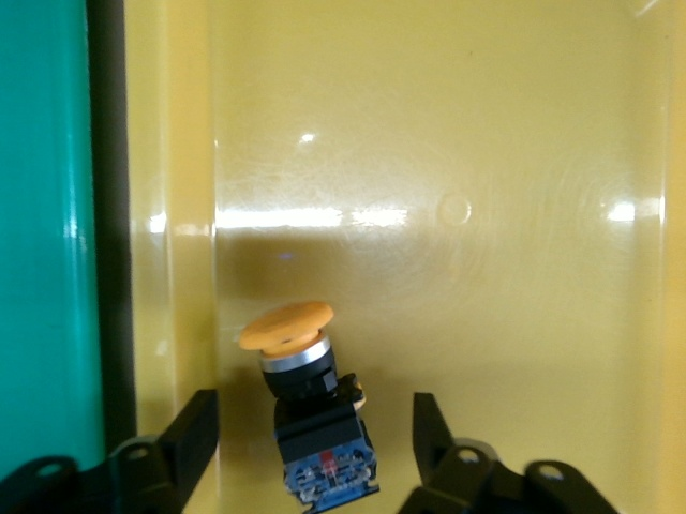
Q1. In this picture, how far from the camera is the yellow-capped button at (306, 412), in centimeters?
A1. Roughly 16.3 centimeters.

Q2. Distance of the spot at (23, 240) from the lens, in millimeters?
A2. Close to 170 millimeters.

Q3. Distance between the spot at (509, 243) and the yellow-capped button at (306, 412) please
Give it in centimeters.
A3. 11.9 centimeters

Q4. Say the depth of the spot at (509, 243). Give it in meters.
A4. About 0.195 meters from the camera.

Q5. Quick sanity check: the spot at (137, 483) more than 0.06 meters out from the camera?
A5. Yes

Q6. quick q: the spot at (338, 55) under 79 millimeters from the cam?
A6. No

